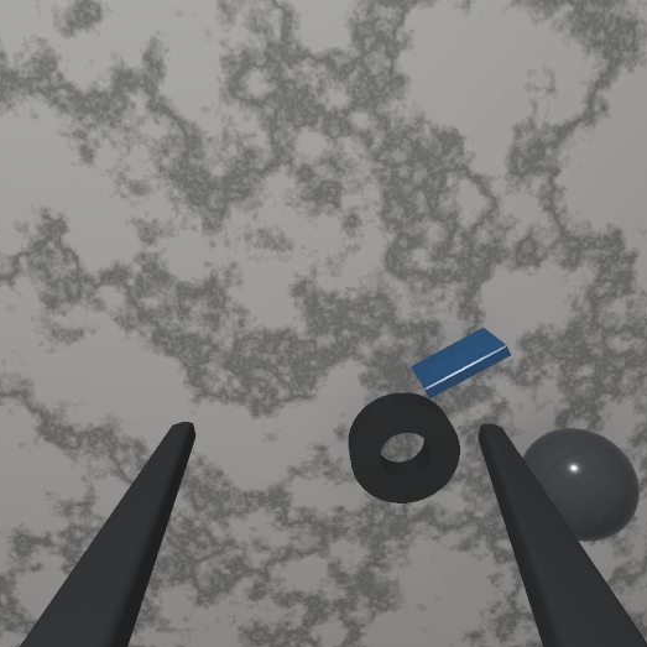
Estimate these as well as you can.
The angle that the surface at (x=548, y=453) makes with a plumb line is 6°.
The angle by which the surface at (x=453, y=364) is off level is 90°.
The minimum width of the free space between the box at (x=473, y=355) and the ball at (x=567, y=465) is 0.067 m.
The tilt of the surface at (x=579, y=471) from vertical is 40°.
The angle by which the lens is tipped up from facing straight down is 15°.
